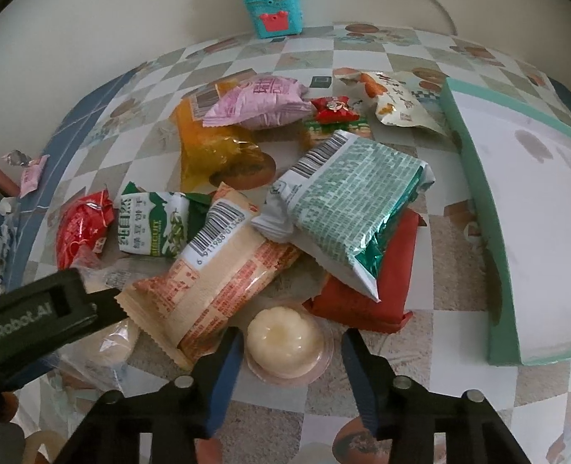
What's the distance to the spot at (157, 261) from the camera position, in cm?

15.7

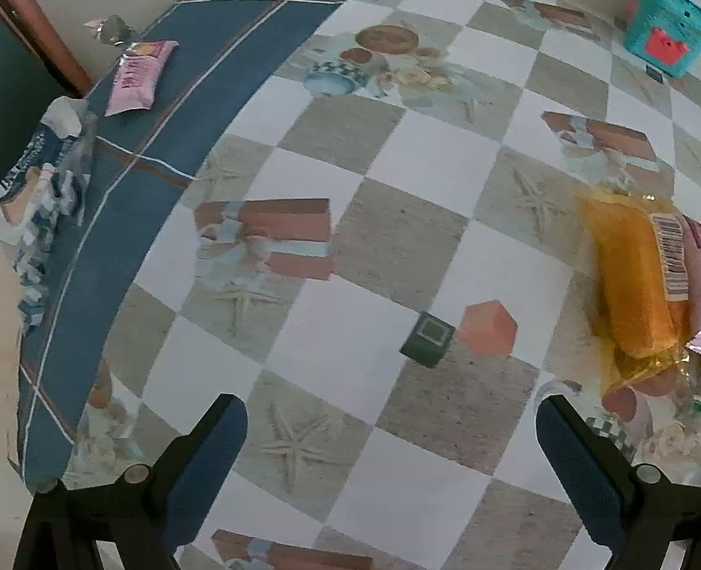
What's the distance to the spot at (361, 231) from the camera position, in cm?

20.0

